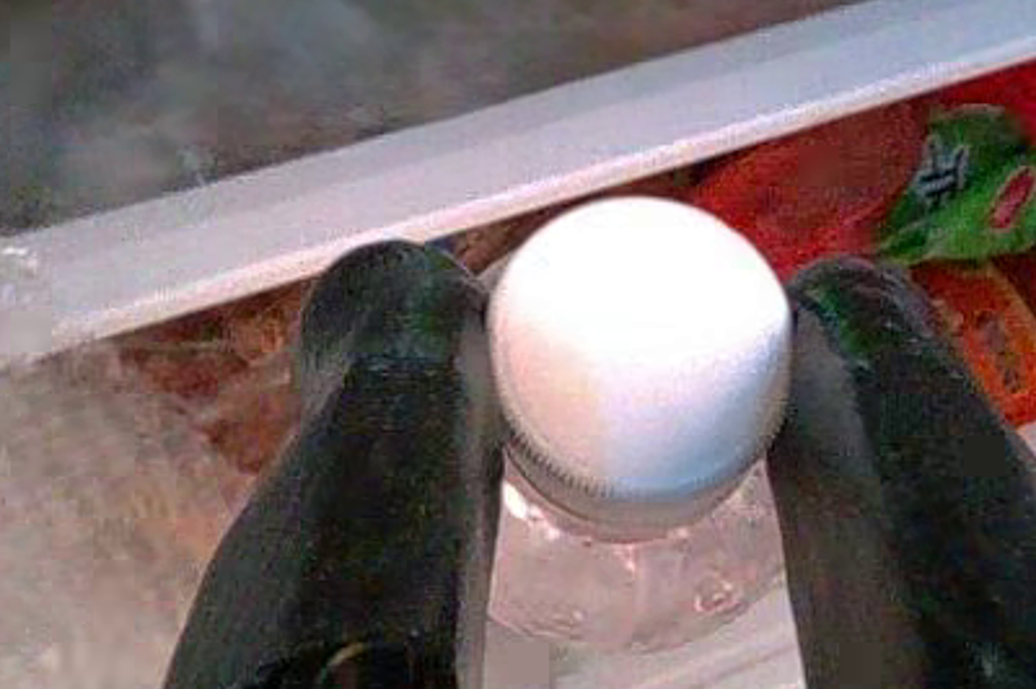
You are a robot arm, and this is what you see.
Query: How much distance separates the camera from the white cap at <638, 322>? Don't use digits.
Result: Nine centimetres.
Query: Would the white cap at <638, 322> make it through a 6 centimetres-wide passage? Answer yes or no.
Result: Yes.
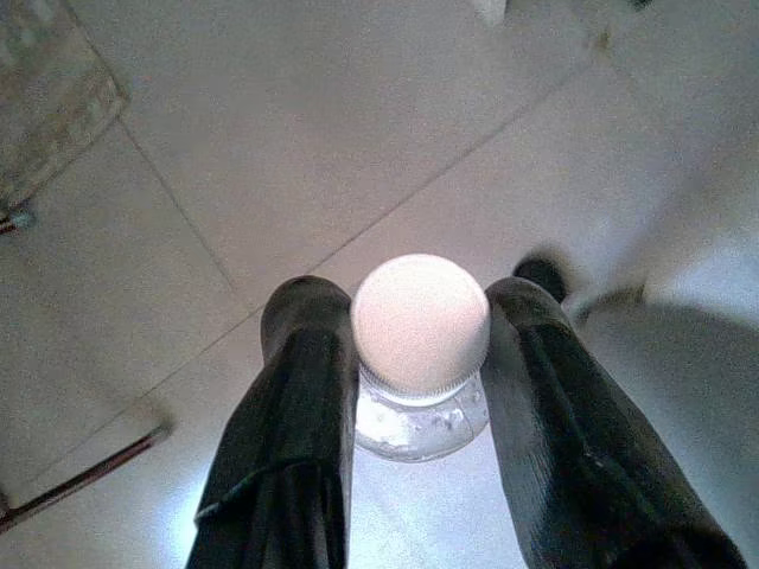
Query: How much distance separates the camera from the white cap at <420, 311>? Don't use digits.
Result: Nine centimetres.
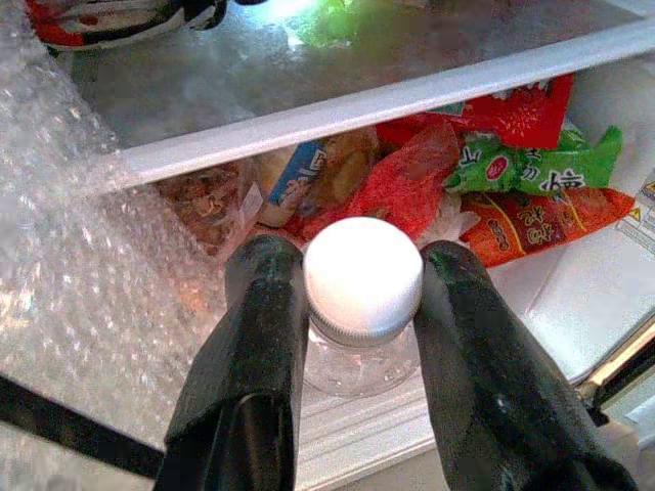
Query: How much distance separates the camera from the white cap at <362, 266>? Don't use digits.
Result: Nine centimetres.
